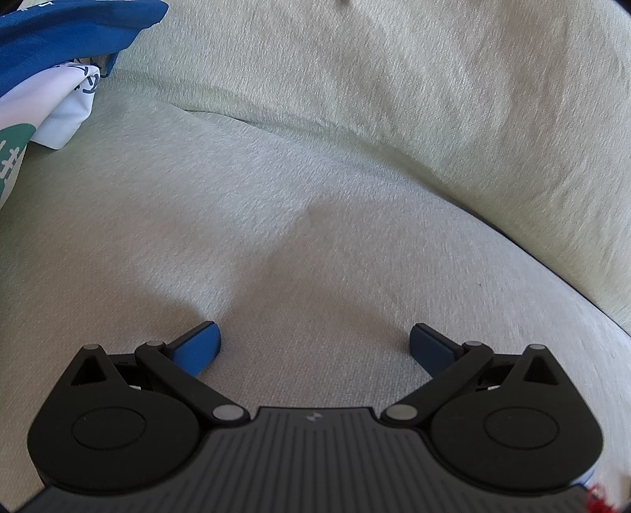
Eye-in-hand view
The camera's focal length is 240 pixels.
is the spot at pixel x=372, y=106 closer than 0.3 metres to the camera Yes
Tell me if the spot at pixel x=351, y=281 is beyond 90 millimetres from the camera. Yes
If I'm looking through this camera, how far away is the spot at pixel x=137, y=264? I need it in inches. Roughly 6 inches.
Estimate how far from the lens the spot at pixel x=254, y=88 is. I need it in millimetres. Around 231 millimetres.
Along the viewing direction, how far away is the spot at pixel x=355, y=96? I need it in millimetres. It's roughly 207 millimetres from the lens.
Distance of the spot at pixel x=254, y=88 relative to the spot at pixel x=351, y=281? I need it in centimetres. Around 23 centimetres, point to point.
